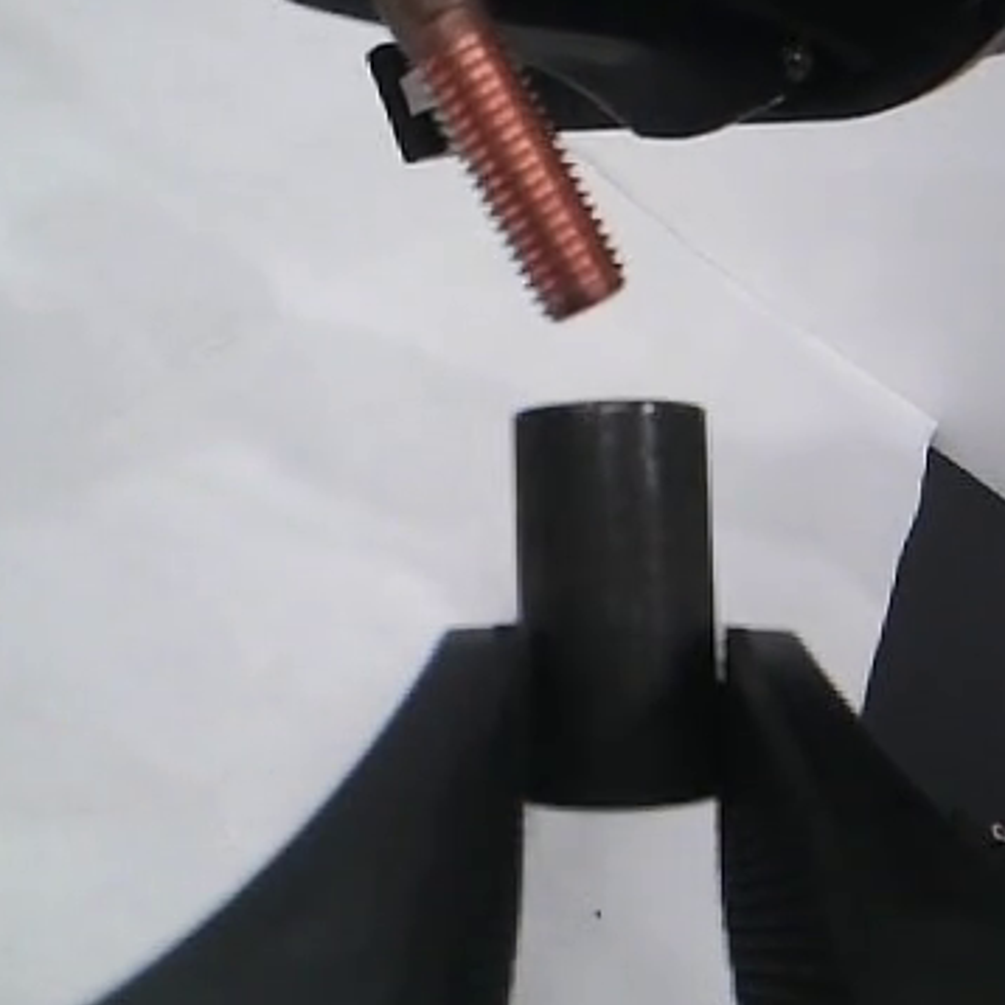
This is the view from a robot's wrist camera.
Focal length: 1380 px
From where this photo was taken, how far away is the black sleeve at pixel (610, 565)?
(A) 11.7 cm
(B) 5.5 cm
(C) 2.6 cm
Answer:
A
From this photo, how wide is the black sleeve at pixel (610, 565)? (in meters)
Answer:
0.017 m
